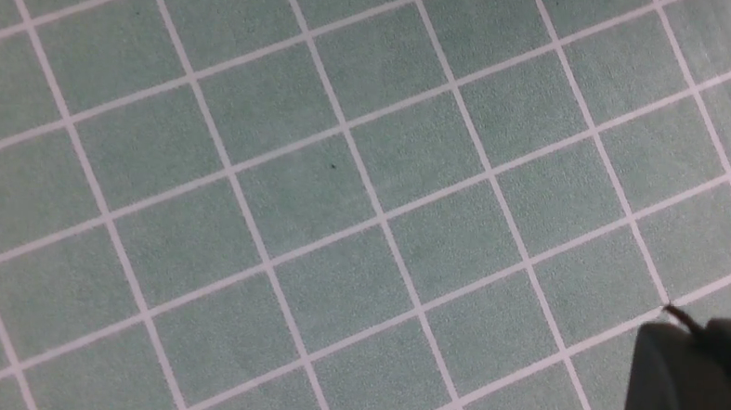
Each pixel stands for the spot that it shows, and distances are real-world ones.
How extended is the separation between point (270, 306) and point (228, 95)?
0.277ft

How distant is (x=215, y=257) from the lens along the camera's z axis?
32.3 centimetres

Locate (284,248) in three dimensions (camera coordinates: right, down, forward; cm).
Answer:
(-3.2, 1.7, 32.7)

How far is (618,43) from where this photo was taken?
14.14 inches

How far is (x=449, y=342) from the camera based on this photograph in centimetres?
33.5

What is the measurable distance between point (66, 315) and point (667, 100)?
0.851ft

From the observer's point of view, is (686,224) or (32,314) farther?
(686,224)

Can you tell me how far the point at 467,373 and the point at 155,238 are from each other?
133 mm

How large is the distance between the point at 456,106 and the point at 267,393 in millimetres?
137

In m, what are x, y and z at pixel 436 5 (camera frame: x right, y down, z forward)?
(0.029, -0.084, 0.347)

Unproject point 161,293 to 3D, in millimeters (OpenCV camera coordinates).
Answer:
(-77, 33, 318)

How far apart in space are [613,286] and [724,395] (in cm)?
25.9

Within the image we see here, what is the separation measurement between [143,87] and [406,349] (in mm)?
145

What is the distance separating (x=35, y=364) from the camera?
30.8 cm

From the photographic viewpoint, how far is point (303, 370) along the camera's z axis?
324 millimetres

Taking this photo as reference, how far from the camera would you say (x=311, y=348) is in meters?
0.325

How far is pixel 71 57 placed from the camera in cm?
32.0

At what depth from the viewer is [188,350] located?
318 millimetres

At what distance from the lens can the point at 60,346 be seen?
0.310 m
